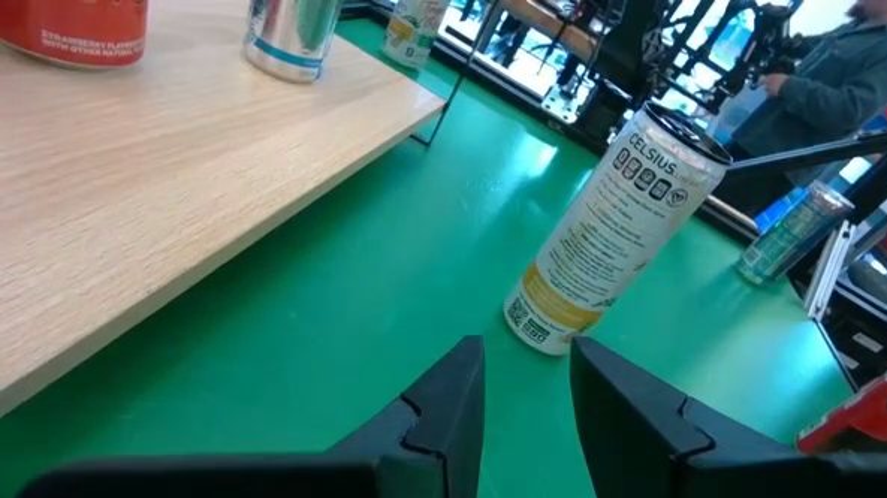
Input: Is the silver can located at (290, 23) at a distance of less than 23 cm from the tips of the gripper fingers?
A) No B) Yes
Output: A) No
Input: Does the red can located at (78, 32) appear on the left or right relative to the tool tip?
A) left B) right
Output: A) left
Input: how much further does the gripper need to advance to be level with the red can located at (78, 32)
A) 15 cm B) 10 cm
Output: A) 15 cm
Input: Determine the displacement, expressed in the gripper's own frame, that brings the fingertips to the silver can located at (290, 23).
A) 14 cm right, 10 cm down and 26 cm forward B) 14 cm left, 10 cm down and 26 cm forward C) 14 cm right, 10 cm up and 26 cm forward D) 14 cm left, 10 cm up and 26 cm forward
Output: D) 14 cm left, 10 cm up and 26 cm forward
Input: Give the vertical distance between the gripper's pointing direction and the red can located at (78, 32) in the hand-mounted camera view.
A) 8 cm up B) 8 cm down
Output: A) 8 cm up
